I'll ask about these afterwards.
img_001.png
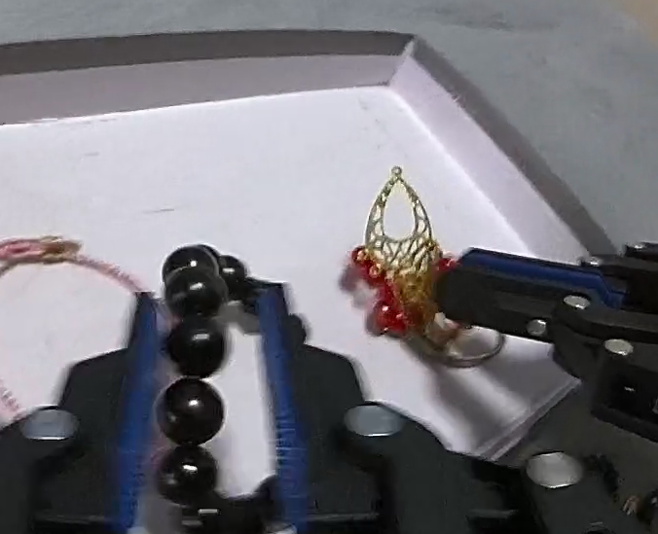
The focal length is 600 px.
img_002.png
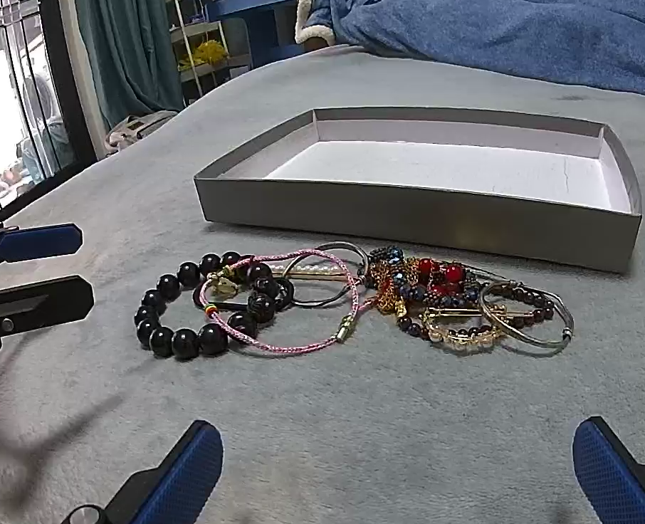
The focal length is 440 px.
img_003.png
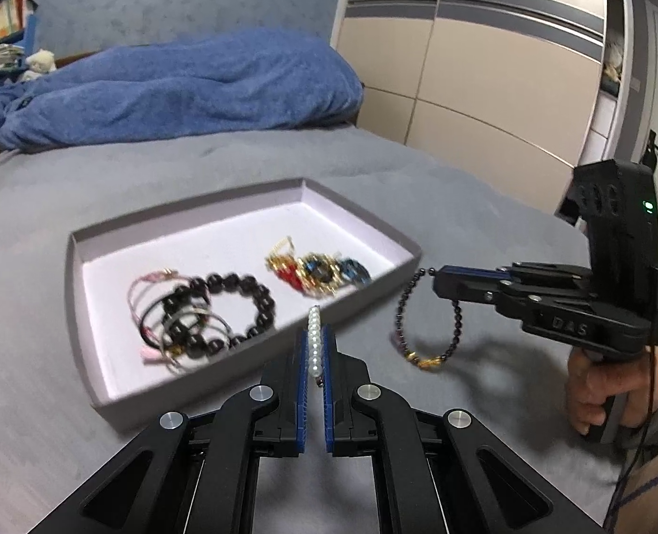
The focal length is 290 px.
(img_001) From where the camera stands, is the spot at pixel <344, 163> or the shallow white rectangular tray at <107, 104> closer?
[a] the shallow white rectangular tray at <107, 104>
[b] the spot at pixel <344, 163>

[a]

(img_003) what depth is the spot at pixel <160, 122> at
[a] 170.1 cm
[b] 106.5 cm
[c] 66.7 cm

[c]

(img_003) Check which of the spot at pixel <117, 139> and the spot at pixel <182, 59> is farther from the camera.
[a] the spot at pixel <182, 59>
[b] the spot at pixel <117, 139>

[a]

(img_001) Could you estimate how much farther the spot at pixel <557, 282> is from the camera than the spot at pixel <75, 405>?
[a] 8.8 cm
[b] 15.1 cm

[a]

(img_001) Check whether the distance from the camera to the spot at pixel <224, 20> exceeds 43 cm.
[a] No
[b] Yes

[a]

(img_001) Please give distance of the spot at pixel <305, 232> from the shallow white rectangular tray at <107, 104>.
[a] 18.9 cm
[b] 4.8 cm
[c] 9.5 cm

[c]

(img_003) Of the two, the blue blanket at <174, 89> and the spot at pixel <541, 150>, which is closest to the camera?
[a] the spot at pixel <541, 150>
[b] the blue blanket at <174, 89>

[b]

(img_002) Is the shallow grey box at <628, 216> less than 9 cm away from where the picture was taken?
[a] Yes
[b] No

[b]

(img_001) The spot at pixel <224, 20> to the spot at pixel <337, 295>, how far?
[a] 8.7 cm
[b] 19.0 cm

[b]

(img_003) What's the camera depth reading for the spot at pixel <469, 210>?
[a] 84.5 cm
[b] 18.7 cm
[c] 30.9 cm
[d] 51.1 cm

[d]

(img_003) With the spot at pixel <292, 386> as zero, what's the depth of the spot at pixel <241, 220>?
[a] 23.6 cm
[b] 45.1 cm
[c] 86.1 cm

[a]

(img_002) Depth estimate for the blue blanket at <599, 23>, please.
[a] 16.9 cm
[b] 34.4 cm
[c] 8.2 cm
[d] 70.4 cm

[d]

